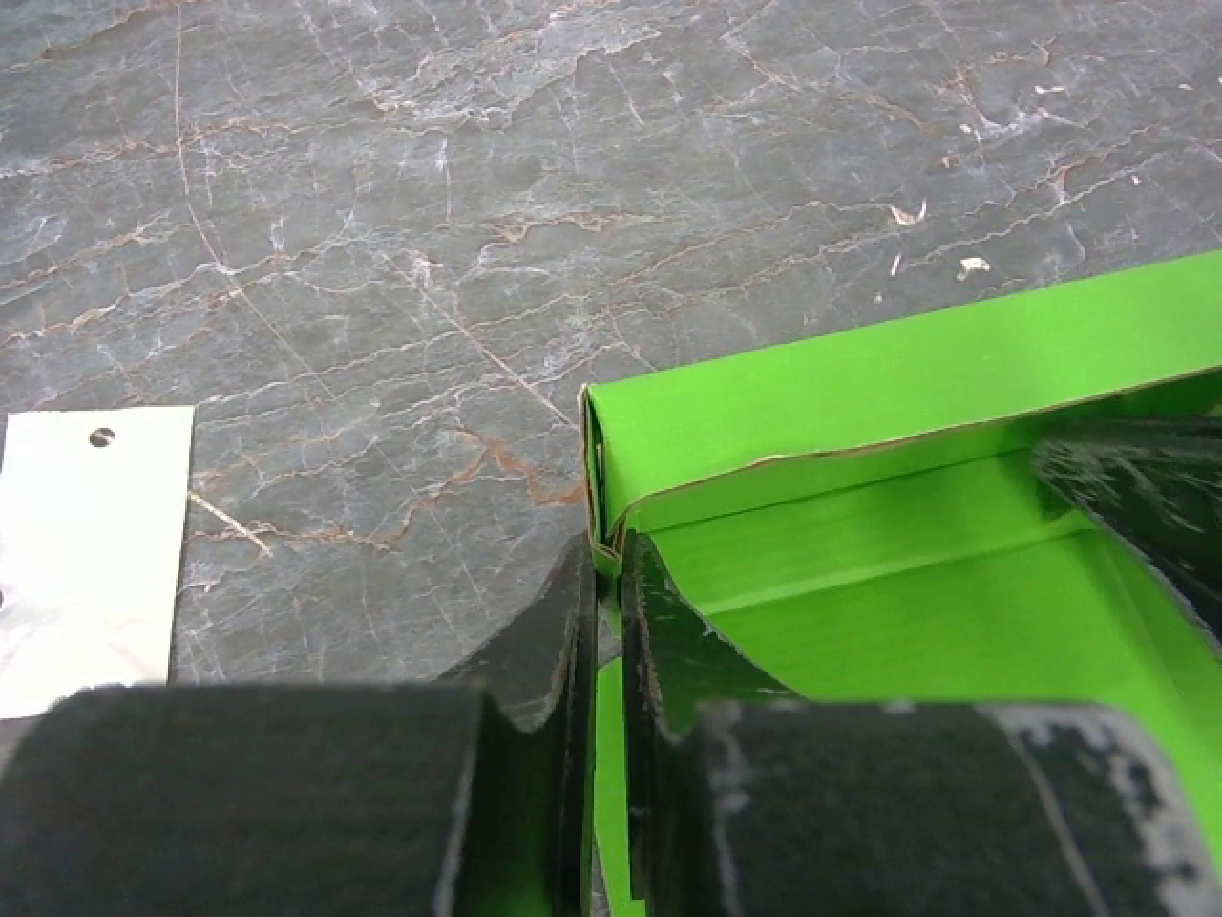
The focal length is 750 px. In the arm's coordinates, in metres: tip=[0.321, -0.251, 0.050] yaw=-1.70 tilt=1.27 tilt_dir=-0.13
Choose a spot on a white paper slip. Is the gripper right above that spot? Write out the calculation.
White paper slip: at (90, 478)
Where the gripper would land: (611, 558)
Offset right in the image ~ -0.136 m
Offset up in the image ~ 0.032 m
Image right, in the arm's axes = (cos(yaw), sin(yaw)) = (cos(-1.70), sin(-1.70)) = (-0.129, -0.992)
Image up, in the arm's axes = (-sin(yaw), cos(yaw)) = (0.992, -0.129)
Move = offset right * image right + offset up * image up = -0.136 * (-0.129, -0.992) + 0.032 * (0.992, -0.129) = (0.049, 0.131) m
Goal = tip + move = (0.321, -0.251) + (0.049, 0.131) = (0.370, -0.120) m
Distance to move = sqrt(0.049**2 + 0.131**2) = 0.140 m
Lined up (within 0.02 m)? 0.140 >= 0.02, so no
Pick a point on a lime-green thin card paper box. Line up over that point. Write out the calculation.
Lime-green thin card paper box: at (837, 495)
Where the gripper would land: (611, 558)
Offset right in the image ~ 0.056 m
Offset up in the image ~ 0.024 m
Image right, in the arm's axes = (cos(yaw), sin(yaw)) = (cos(-1.70), sin(-1.70)) = (-0.129, -0.992)
Image up, in the arm's axes = (-sin(yaw), cos(yaw)) = (0.992, -0.129)
Move = offset right * image right + offset up * image up = 0.056 * (-0.129, -0.992) + 0.024 * (0.992, -0.129) = (0.017, -0.059) m
Goal = tip + move = (0.321, -0.251) + (0.017, -0.059) = (0.338, -0.310) m
Distance to move = sqrt(0.017**2 + (-0.059)**2) = 0.061 m
Lined up to begin with (within 0.02 m)? 0.061 >= 0.02, so no
